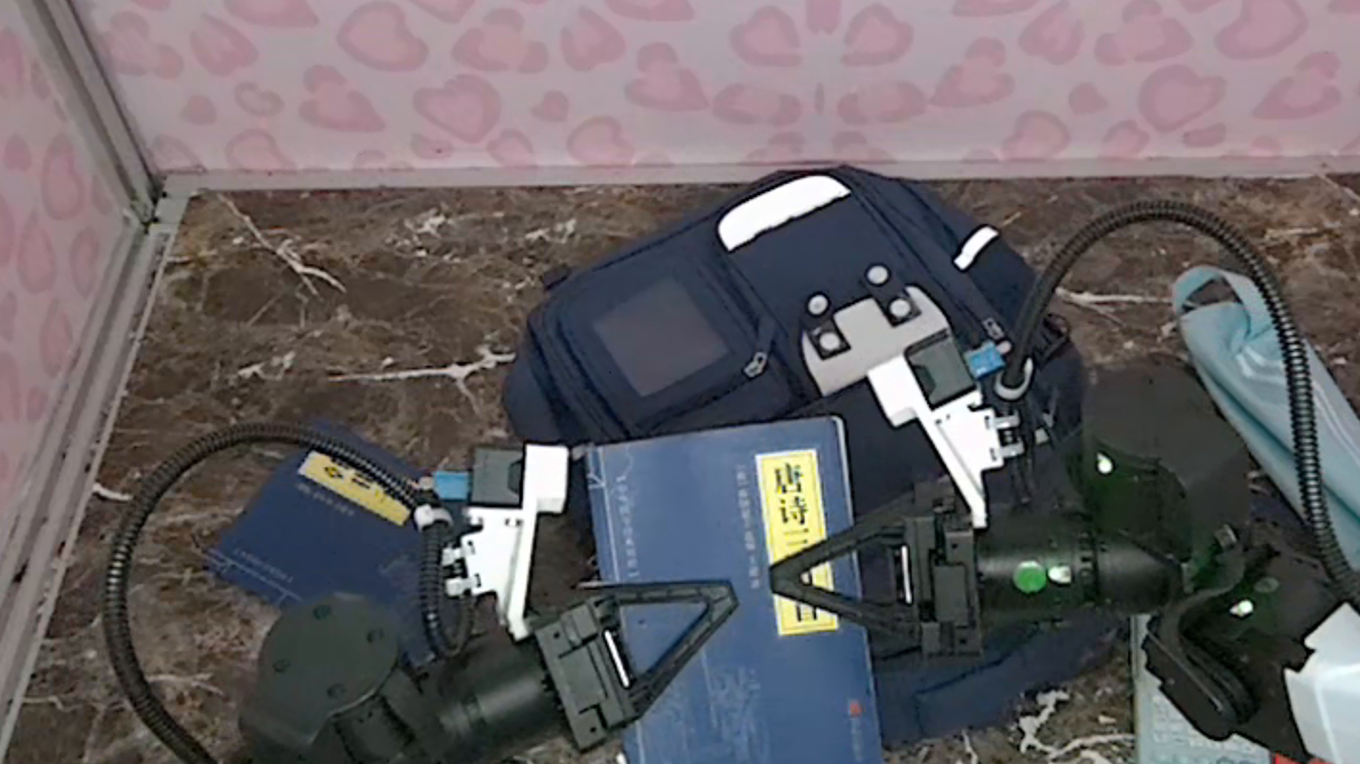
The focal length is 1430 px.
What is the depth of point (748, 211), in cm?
111.5
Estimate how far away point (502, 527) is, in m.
0.681
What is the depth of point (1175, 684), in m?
0.642
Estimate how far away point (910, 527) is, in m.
0.685
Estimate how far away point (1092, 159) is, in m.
1.266
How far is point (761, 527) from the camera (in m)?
0.717
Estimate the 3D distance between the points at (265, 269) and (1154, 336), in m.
0.718
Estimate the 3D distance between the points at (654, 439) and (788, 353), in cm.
34.9
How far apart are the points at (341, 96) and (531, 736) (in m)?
0.708
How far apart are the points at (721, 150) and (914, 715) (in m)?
0.556
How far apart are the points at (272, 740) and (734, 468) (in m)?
0.250
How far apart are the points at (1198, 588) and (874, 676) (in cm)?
16.8
